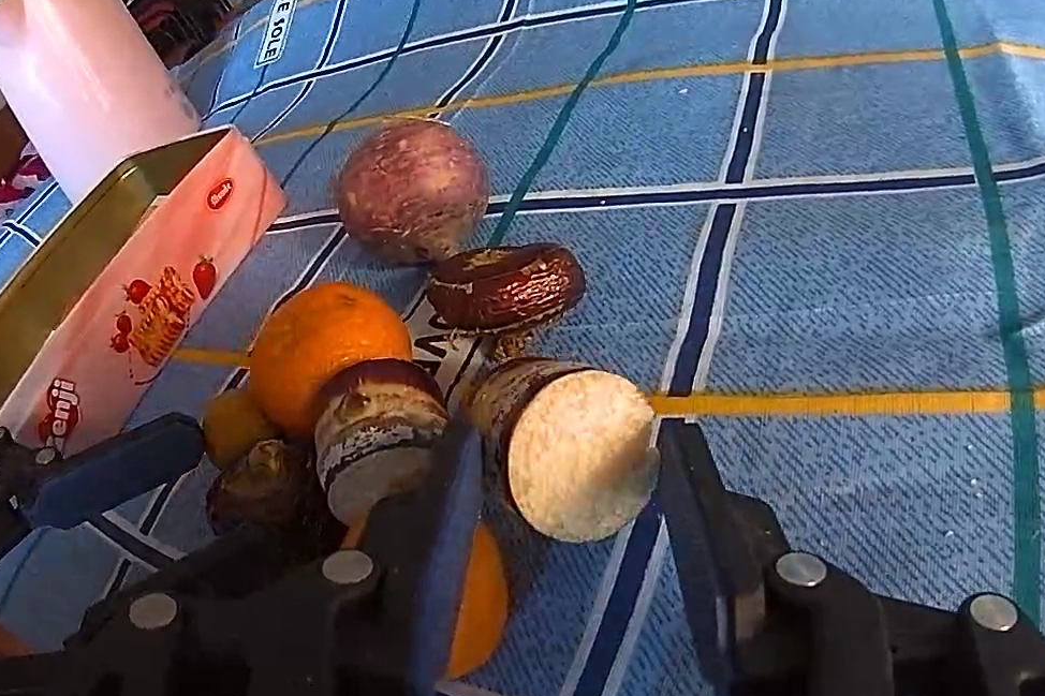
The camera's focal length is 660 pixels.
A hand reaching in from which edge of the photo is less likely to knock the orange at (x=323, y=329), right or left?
right
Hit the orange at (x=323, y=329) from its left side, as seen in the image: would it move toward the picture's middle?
yes
